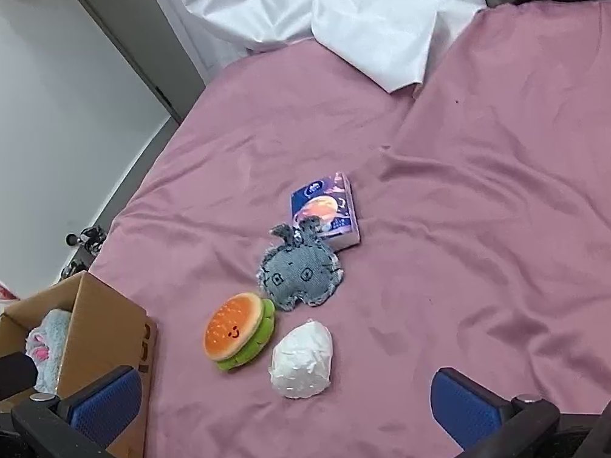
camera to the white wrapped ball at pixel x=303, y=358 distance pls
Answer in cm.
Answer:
27.3 centimeters
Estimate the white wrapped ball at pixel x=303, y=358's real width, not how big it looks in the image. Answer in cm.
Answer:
4.0 centimeters
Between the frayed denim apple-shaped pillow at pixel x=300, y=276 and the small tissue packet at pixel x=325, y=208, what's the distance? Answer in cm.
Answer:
6.2 centimeters
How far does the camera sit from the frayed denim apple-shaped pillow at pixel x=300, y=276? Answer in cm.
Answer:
32.7 centimeters
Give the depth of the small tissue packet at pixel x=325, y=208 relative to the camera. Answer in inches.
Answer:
13.9 inches
